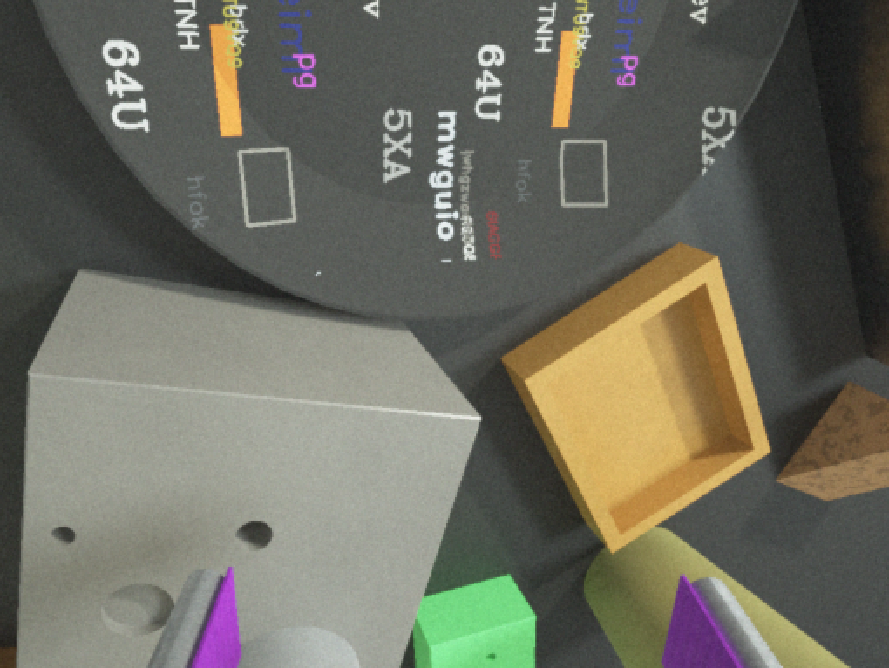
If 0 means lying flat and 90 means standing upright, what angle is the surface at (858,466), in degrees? 42°
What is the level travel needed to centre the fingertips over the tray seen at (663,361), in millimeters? 137 mm
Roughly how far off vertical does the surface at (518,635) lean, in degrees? 90°
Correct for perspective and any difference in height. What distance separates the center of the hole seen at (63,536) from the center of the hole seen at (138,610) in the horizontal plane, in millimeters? 28 mm
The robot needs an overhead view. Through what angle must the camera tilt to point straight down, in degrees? 30°
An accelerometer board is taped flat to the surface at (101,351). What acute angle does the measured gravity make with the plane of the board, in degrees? 0°
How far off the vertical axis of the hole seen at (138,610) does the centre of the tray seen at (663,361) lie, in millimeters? 188 mm
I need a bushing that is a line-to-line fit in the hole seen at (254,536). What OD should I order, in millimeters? 9 mm
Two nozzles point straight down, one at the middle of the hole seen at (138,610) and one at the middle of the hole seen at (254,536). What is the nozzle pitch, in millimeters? 34 mm
